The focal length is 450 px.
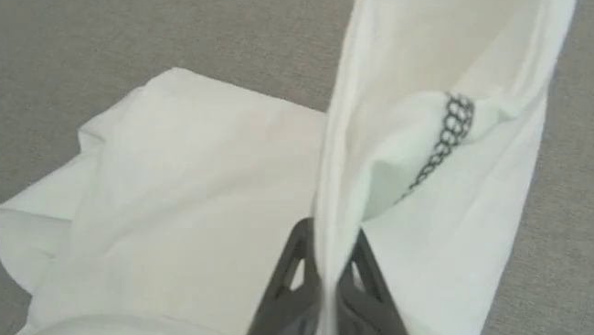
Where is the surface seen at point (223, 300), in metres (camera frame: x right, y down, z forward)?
(-0.036, 0.065, 0.215)

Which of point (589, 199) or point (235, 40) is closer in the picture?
point (589, 199)

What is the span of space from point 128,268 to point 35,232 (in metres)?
0.061

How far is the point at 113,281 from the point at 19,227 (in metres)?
0.068

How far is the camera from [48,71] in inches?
11.85

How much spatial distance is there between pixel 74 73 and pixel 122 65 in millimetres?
33

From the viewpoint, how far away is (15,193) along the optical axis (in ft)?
0.854

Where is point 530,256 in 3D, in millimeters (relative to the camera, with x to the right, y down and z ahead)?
(116, 44, 216)

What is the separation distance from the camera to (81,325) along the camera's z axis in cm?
21.2

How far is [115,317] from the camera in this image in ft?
0.700

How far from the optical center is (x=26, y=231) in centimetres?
24.3

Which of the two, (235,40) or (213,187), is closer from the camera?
(213,187)

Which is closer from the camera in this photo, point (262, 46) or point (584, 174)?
point (584, 174)

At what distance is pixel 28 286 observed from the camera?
23.2 cm

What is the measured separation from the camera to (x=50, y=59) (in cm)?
30.6

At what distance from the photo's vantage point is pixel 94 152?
25.6cm

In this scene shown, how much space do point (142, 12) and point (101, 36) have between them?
0.032 meters

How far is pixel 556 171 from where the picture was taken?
23.7cm

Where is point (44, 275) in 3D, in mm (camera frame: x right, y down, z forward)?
(-130, 56, 230)

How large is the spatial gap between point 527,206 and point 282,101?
0.480ft

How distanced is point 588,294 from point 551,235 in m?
0.032
